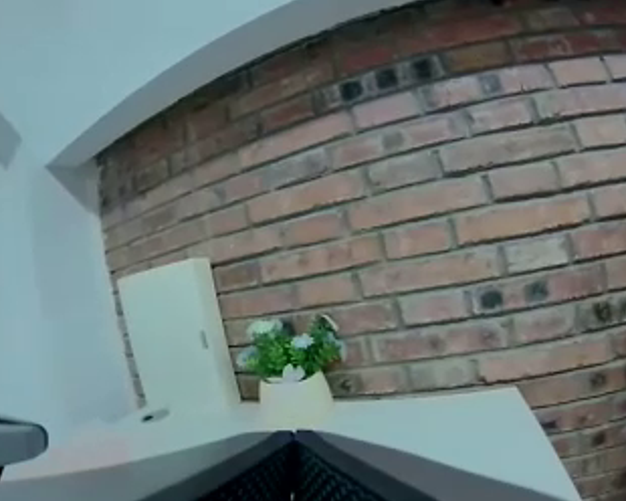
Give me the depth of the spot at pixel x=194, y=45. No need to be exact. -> I'd estimate 47cm.
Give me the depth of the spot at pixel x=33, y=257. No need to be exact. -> I'd estimate 58cm.
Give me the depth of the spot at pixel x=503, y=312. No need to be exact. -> I'd estimate 45cm.
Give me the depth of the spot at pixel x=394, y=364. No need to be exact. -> I'd estimate 50cm.
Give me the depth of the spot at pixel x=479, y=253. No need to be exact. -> I'd estimate 46cm.
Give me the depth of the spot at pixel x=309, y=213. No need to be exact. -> I'd estimate 56cm.
